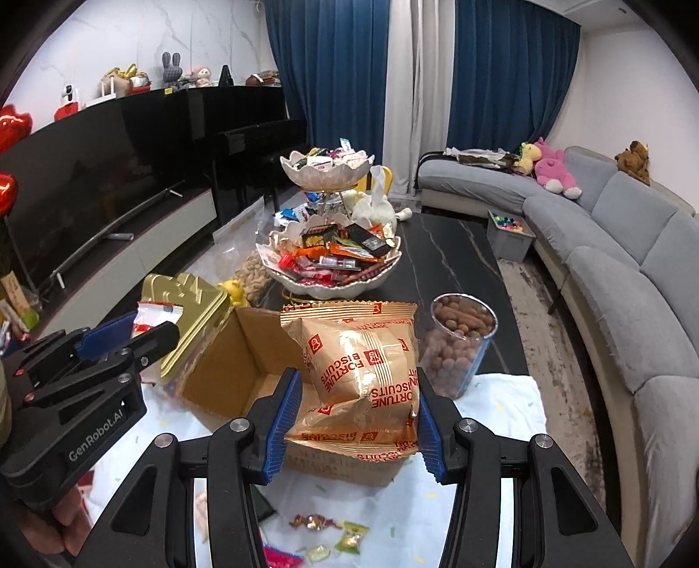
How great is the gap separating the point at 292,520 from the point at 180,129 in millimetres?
1971

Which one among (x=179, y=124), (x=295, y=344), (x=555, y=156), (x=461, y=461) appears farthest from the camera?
(x=555, y=156)

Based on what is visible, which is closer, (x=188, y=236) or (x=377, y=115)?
(x=188, y=236)

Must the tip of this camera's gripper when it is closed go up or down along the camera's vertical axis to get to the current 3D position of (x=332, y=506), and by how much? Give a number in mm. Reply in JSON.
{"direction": "down", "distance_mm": 225}

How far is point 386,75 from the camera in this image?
68.07 inches

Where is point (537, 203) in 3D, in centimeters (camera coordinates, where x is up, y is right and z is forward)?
(59.3, 111.8, 128.6)

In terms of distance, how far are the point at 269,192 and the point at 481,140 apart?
79.66 inches

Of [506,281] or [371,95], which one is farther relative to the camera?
[371,95]

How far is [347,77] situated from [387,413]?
8.661 ft

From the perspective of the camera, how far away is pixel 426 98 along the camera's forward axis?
72.68 inches

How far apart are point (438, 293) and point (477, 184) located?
52.33 inches

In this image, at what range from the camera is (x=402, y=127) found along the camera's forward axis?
2.02 meters

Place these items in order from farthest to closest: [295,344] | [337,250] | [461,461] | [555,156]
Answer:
[555,156] > [337,250] > [295,344] > [461,461]

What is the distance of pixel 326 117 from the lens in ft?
6.79

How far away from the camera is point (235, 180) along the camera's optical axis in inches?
66.24

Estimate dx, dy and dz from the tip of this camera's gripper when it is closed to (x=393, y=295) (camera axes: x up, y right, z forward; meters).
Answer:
(0.049, 0.088, 0.464)

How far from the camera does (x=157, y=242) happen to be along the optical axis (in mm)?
1115

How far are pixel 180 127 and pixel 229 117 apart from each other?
467 millimetres

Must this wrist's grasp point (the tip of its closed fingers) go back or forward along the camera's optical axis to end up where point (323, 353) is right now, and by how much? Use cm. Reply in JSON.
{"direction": "back", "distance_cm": 3.2}

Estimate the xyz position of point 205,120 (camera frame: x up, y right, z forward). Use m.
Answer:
(1.219, -1.001, 1.313)

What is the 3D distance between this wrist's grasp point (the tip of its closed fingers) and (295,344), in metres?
0.23

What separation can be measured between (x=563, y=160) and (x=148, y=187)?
323.1 centimetres

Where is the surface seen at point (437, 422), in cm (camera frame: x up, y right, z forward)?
(-3.8, 2.6, 7.6)

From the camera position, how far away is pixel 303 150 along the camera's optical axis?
2.17 metres

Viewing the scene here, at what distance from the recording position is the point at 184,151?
1320mm

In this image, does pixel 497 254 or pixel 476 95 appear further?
pixel 476 95

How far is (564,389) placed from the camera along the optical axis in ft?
2.58
